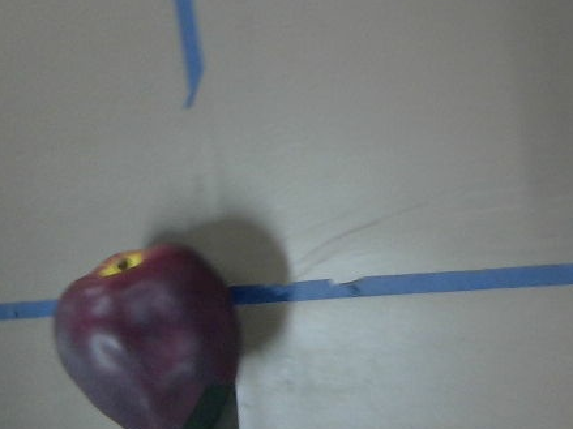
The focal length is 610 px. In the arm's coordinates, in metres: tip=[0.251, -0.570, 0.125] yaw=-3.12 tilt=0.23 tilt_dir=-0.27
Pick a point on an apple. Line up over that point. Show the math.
Apple: at (145, 326)
Spot straight below the gripper: (460, 283)
Error right in the picture ≈ -0.135 m
Error up in the picture ≈ -0.011 m
Picture right, in the arm's axes = (cos(yaw), sin(yaw)) = (cos(-3.12), sin(-3.12)) = (-1.000, -0.022)
Picture up, in the arm's axes = (-sin(yaw), cos(yaw)) = (0.022, -1.000)
Move = error right × picture right + error up × picture up = -0.135 × (-1.000, -0.022) + (-0.011) × (0.022, -1.000) = (0.135, 0.014) m
Goal = tip + move = (0.251, -0.570) + (0.135, 0.014) = (0.386, -0.556) m
Distance to move = √(0.135² + 0.014²) = 0.136 m
Lined up already (within 0.02 m)? 0.136 ≥ 0.02, so no
